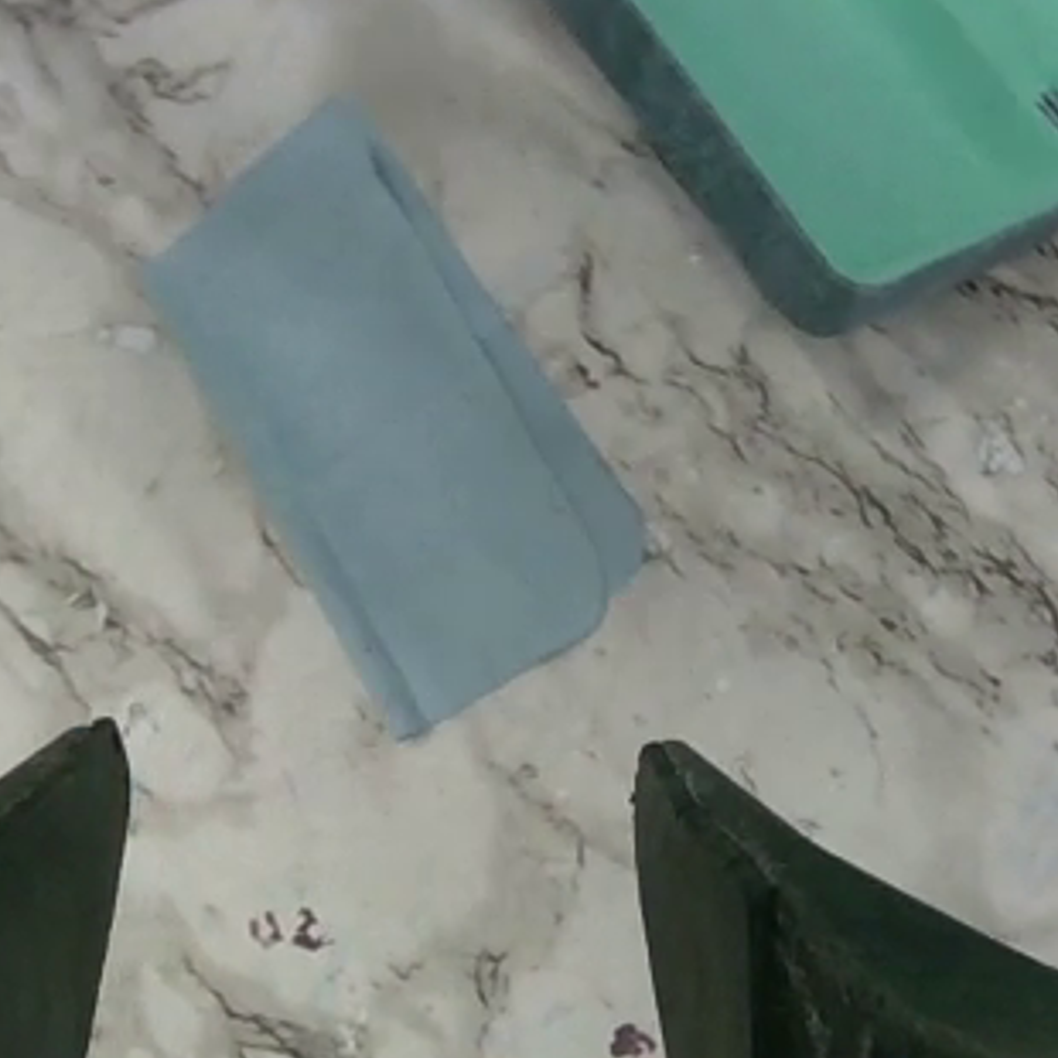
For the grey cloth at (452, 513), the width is 2.8 inches.
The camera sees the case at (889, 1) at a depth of 10.2 inches.
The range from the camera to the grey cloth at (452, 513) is 11.8 inches.
